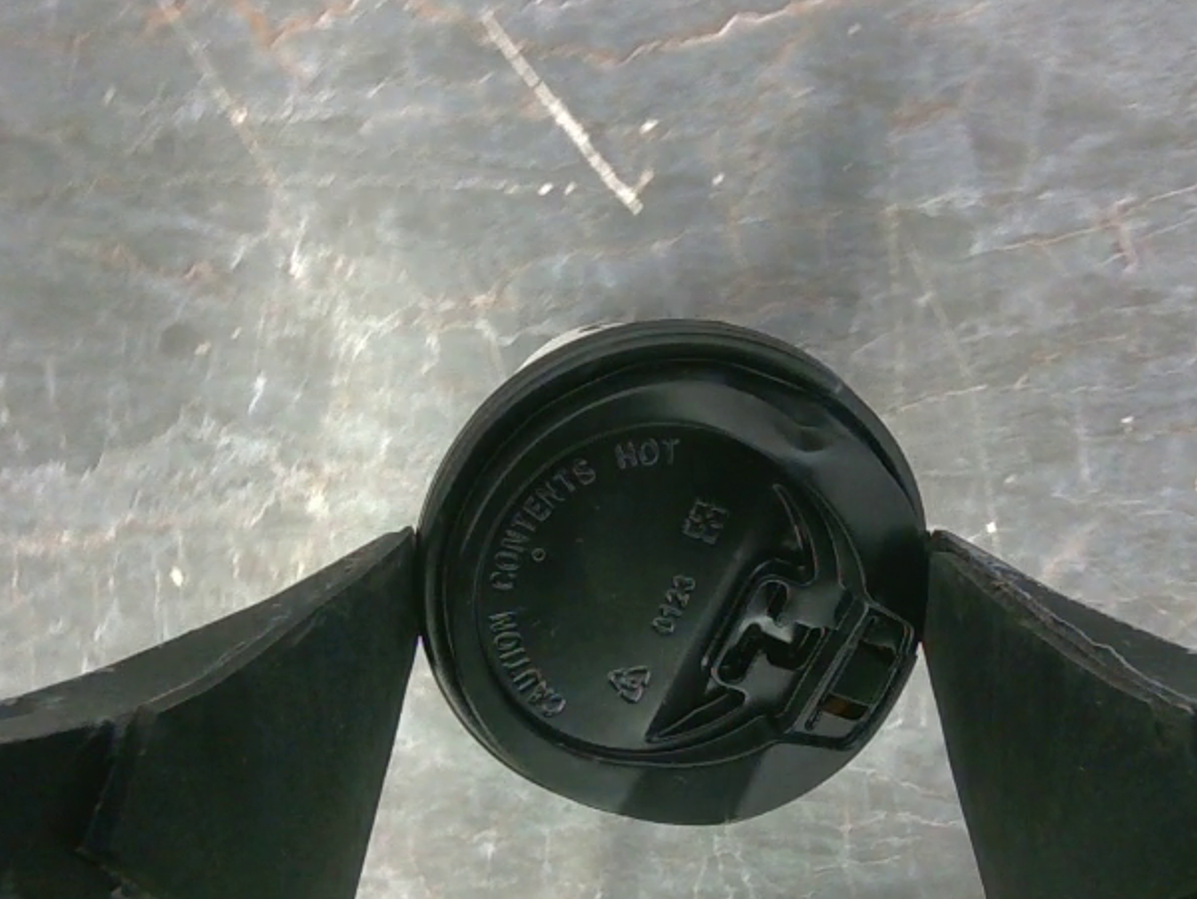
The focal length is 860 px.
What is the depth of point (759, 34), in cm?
24.4
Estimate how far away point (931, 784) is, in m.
0.297
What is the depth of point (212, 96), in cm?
24.4
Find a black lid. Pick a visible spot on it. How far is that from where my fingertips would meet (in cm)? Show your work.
Where the fingertips would meet: at (665, 550), depth ≈ 15.0 cm
Black lid: at (676, 521), depth ≈ 13.6 cm
Forward = object depth - fingertip depth = 13.6 - 15.0 = -1.4 cm
Right of the fingertips ≈ 0.2 cm
Down from the fingertips ≈ -0.6 cm
Distance = sqrt(forward^2 + right^2 + down^2) = sqrt((-1.4)^2 + 0.2^2 + (-0.6)^2) = 1.5 cm
